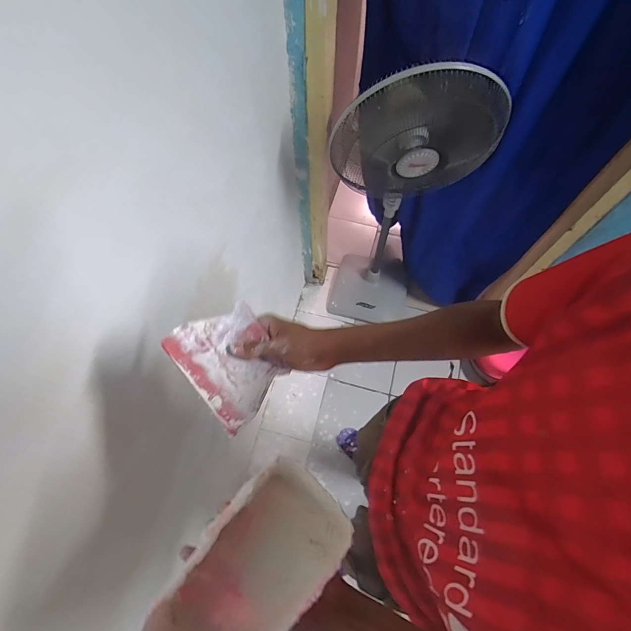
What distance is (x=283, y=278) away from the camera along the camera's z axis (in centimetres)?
193.9

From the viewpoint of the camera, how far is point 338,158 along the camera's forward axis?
1.01 m

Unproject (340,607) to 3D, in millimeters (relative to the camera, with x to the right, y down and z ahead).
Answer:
(27, 311, 371)

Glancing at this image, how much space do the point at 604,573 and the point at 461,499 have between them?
0.14m

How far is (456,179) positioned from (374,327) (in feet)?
2.83

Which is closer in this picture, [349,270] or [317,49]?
[317,49]

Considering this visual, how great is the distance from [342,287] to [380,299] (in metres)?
0.23

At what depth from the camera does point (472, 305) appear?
474mm

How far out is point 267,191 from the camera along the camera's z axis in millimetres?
1456

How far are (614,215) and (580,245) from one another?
0.15 meters

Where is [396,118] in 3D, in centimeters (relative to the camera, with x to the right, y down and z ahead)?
(20.0, -48.3, 85.1)

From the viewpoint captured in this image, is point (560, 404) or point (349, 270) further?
point (349, 270)

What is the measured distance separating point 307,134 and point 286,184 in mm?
266

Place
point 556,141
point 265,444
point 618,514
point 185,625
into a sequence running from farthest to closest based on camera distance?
point 265,444 → point 556,141 → point 185,625 → point 618,514

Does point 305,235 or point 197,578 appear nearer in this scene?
point 197,578

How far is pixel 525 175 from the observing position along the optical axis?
1365 millimetres

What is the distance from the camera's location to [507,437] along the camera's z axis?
28.3 centimetres

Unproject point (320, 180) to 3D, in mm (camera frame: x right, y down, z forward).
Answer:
(19, -536, 1374)

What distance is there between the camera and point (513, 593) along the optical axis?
9.64 inches

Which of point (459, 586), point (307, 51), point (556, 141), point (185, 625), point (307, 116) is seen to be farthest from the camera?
point (556, 141)

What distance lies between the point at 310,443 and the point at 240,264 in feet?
3.11

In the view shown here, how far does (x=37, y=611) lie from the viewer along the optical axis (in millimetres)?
806

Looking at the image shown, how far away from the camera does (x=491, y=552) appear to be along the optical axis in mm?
278
